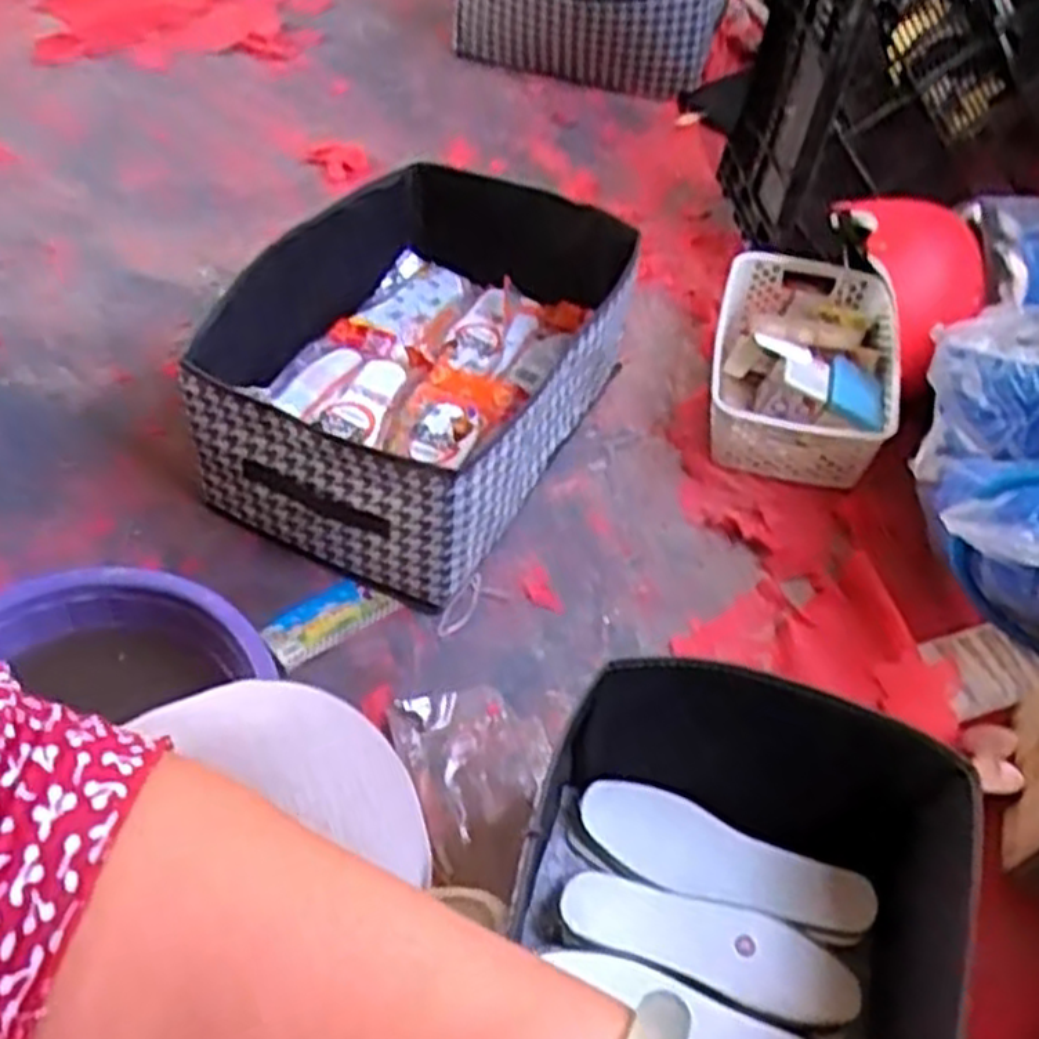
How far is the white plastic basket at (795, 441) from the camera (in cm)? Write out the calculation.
Edge pixels: (805, 258), (805, 484)
Real size ≈ 25.6 cm
Apparent size = 484 − 258 = 226 px
Focal length ≈ 1010 px
Distance from the camera = focal length × real size / apparent size = 1010 × 25.6 / 226 = 114.4 cm
